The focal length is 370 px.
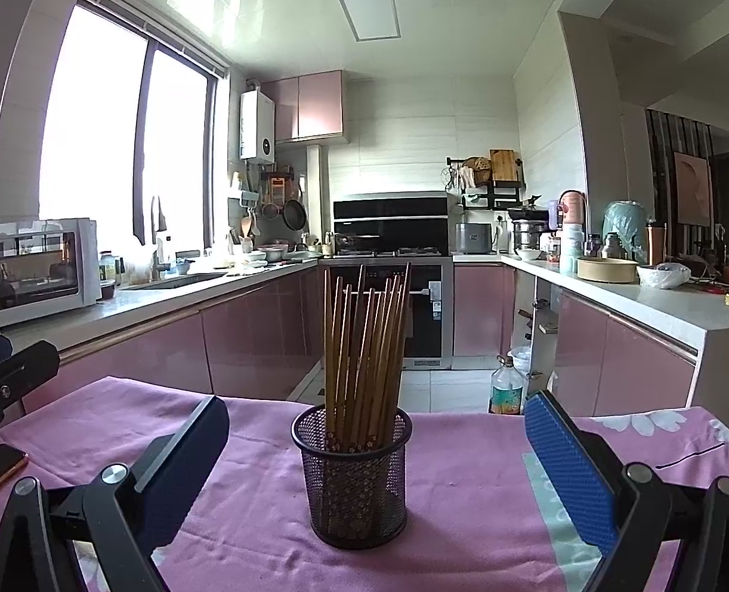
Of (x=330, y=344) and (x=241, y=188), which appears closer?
(x=330, y=344)

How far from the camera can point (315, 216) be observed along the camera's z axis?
116.05 inches

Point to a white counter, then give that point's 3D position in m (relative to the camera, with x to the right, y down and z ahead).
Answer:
(672,307), at (0.651, 0.026, 0.574)

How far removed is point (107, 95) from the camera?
1.246 metres

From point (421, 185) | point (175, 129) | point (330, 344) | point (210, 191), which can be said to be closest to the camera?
point (330, 344)

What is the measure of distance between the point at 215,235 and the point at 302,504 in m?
2.367

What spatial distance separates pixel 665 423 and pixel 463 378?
2.041 metres

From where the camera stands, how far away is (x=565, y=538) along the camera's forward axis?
0.207 metres

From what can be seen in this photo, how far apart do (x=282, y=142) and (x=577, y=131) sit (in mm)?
2145

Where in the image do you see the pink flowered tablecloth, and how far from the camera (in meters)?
(433, 570), 0.204 meters

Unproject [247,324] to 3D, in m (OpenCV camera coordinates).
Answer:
(-0.495, 0.121, 1.498)

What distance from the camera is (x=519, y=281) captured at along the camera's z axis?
195.4 cm

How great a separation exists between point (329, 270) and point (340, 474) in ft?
7.516

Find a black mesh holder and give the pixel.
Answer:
(354, 480)

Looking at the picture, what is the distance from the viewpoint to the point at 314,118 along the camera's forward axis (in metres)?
2.596

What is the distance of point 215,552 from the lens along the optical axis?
0.217 meters

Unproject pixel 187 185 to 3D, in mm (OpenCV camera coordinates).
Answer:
(-1139, -709, 2082)

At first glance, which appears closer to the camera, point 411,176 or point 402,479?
point 402,479

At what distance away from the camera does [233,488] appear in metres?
0.303

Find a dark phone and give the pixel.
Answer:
(0, 471)

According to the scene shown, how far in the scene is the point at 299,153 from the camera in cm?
289.9
